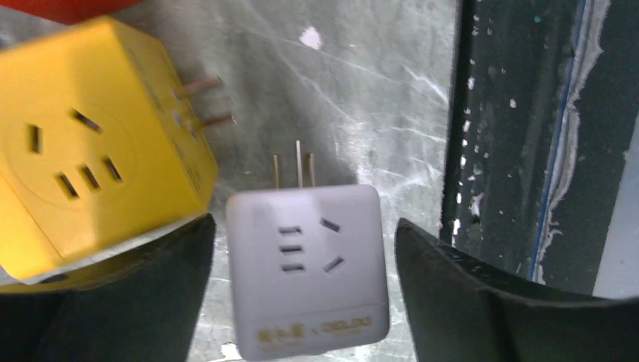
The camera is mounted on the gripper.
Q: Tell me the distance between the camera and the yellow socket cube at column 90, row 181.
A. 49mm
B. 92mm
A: B
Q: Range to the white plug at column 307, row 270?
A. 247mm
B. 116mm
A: B
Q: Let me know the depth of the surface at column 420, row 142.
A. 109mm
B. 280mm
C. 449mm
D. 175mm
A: D
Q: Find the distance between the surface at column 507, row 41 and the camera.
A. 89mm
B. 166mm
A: B
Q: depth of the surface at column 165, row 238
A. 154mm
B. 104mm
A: B
